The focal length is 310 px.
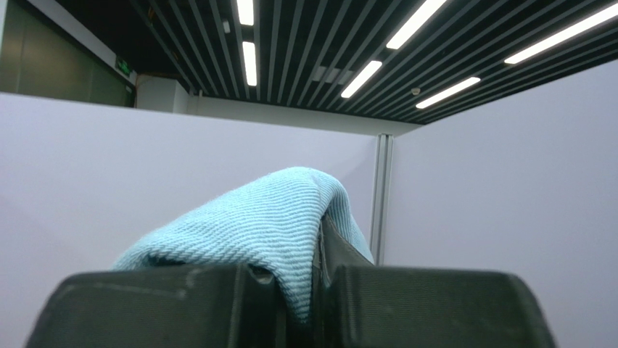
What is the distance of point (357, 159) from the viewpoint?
77.6 cm

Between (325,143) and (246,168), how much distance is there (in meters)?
0.199

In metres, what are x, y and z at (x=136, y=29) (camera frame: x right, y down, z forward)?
(-1.783, -1.508, 3.277)

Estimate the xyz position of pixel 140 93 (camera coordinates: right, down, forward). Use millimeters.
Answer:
(-2183, -1042, 4111)

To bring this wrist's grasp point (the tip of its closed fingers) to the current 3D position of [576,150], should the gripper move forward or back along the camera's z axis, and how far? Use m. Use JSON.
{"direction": "forward", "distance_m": 0.221}

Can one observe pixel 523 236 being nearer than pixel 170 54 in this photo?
Yes

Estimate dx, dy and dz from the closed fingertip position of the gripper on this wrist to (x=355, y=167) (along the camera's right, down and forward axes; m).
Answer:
(0.126, -0.027, 0.625)

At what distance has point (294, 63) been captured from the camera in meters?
3.482

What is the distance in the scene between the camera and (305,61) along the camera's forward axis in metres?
3.344

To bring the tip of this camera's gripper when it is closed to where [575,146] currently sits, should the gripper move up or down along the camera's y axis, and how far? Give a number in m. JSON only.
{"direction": "up", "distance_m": 0.048}

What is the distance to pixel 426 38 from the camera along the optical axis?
2.727 metres

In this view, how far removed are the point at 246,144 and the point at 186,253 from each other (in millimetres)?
687

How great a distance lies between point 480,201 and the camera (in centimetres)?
49.7

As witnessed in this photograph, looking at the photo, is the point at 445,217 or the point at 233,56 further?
the point at 233,56

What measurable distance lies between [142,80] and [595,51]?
15.624ft

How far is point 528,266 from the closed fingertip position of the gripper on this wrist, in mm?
401

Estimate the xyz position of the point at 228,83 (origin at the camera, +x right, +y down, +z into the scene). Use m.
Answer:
(-1.003, -1.166, 4.095)

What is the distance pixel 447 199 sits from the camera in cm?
57.4

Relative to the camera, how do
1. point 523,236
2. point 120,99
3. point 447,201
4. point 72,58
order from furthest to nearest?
1. point 120,99
2. point 72,58
3. point 447,201
4. point 523,236

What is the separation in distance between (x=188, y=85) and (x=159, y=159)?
399.6 centimetres

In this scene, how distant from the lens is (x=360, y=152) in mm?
777

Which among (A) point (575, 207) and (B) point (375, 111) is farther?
(B) point (375, 111)

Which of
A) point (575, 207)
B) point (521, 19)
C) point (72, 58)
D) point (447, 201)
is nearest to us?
point (575, 207)

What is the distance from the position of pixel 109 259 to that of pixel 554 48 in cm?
335.4

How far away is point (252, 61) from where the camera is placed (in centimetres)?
346.7

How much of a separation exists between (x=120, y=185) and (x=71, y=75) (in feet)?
10.571

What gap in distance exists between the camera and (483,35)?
2571 millimetres
